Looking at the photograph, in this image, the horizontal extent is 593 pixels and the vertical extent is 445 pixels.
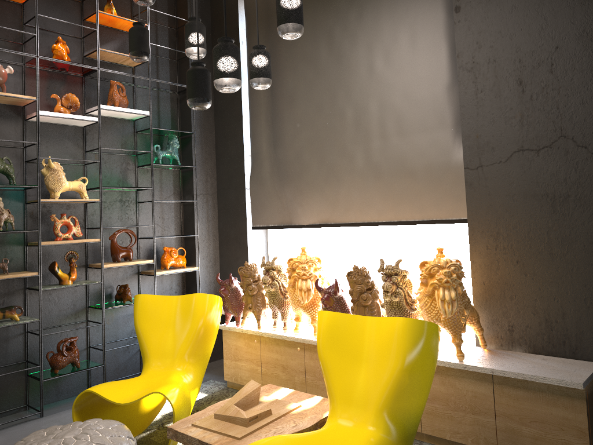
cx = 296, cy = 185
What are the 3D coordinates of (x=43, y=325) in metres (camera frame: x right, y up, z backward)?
(-2.04, -1.13, -4.12)

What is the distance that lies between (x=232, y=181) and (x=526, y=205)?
2925 mm

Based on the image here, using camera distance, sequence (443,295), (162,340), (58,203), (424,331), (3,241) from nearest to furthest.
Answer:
(424,331), (443,295), (162,340), (3,241), (58,203)

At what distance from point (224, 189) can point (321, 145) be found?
1.33 m

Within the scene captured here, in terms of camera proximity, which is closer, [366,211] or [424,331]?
[424,331]

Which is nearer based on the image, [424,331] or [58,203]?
[424,331]

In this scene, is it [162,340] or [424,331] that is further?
[162,340]

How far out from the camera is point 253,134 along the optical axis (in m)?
5.00

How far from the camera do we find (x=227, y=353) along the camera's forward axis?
14.0 ft

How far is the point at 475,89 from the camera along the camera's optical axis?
3295mm

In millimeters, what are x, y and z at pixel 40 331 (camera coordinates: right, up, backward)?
(-1924, -1094, -3846)

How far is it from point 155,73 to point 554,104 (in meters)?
3.65

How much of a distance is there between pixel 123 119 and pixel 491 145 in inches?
129

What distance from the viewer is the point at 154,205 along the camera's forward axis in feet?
15.3

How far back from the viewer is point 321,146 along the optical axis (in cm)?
441

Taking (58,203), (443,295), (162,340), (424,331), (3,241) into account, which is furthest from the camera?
(58,203)

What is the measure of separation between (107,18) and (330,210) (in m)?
2.61

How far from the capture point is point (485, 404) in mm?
2820

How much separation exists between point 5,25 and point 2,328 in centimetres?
237

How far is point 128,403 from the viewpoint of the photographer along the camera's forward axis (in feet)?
9.75

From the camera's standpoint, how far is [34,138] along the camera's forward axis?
4187 millimetres

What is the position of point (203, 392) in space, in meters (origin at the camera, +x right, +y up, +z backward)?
(-0.76, -1.69, -4.18)

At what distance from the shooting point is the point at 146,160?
16.2 feet
